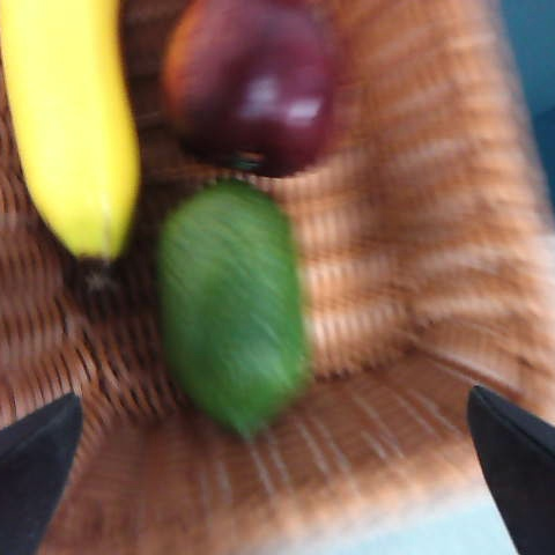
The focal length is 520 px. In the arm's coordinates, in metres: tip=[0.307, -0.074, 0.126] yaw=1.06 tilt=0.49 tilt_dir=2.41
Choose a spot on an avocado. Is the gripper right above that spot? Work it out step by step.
Avocado: at (232, 305)
Where the gripper would land: (264, 388)
Offset right in the image ~ -0.010 m
Offset up in the image ~ 0.026 m
Image right, in the arm's axes = (cos(yaw), sin(yaw)) = (cos(1.06), sin(1.06)) = (0.489, 0.872)
Image up, in the arm's axes = (-sin(yaw), cos(yaw)) = (-0.872, 0.489)
Move = offset right * image right + offset up * image up = -0.010 * (0.489, 0.872) + 0.026 * (-0.872, 0.489) = (-0.028, 0.004) m
Target = tip + move = (0.307, -0.074) + (-0.028, 0.004) = (0.279, -0.070) m
Distance to move = sqrt((-0.028)**2 + 0.004**2) = 0.028 m
Lined up (within 0.02 m)? 0.028 >= 0.02, so no
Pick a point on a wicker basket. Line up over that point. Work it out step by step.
Wicker basket: at (419, 232)
Where the gripper would land: (264, 388)
Offset right in the image ~ 0.063 m
Offset up in the image ~ 0.056 m
Image right, in the arm's axes = (cos(yaw), sin(yaw)) = (cos(1.06), sin(1.06)) = (0.489, 0.872)
Image up, in the arm's axes = (-sin(yaw), cos(yaw)) = (-0.872, 0.489)
Move = offset right * image right + offset up * image up = 0.063 * (0.489, 0.872) + 0.056 * (-0.872, 0.489) = (-0.018, 0.082) m
Target = tip + move = (0.307, -0.074) + (-0.018, 0.082) = (0.289, 0.008) m
Distance to move = sqrt((-0.018)**2 + 0.082**2) = 0.084 m
Lined up to begin with (within 0.02 m)? 0.084 >= 0.02, so no
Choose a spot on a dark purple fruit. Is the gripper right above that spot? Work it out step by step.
Dark purple fruit: at (251, 81)
Where the gripper would land: (264, 388)
Offset right in the image ~ -0.005 m
Offset up in the image ~ 0.095 m
Image right, in the arm's axes = (cos(yaw), sin(yaw)) = (cos(1.06), sin(1.06)) = (0.489, 0.872)
Image up, in the arm's axes = (-sin(yaw), cos(yaw)) = (-0.872, 0.489)
Move = offset right * image right + offset up * image up = -0.005 * (0.489, 0.872) + 0.095 * (-0.872, 0.489) = (-0.085, 0.042) m
Target = tip + move = (0.307, -0.074) + (-0.085, 0.042) = (0.222, -0.032) m
Distance to move = sqrt((-0.085)**2 + 0.042**2) = 0.095 m
Lined up (within 0.02 m)? 0.095 >= 0.02, so no
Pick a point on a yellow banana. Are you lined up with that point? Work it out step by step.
Yellow banana: at (72, 117)
Where the gripper would land: (264, 388)
Offset right in the image ~ -0.063 m
Offset up in the image ~ 0.087 m
Image right, in the arm's axes = (cos(yaw), sin(yaw)) = (cos(1.06), sin(1.06)) = (0.489, 0.872)
Image up, in the arm's axes = (-sin(yaw), cos(yaw)) = (-0.872, 0.489)
Move = offset right * image right + offset up * image up = -0.063 * (0.489, 0.872) + 0.087 * (-0.872, 0.489) = (-0.107, -0.012) m
Target = tip + move = (0.307, -0.074) + (-0.107, -0.012) = (0.200, -0.086) m
Distance to move = sqrt((-0.107)**2 + (-0.012)**2) = 0.108 m
Lined up (within 0.02 m)? 0.108 >= 0.02, so no
